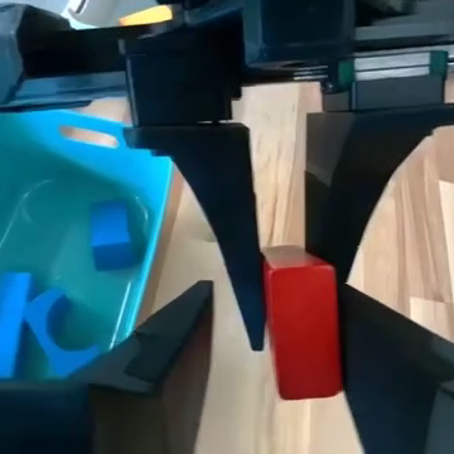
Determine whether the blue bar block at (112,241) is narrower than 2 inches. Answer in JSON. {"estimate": true}
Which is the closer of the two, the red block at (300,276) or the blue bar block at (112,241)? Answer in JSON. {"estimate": "red block"}
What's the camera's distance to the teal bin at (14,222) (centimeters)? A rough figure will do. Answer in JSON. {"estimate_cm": 33}
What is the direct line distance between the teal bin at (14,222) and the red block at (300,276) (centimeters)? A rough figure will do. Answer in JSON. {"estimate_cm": 31}
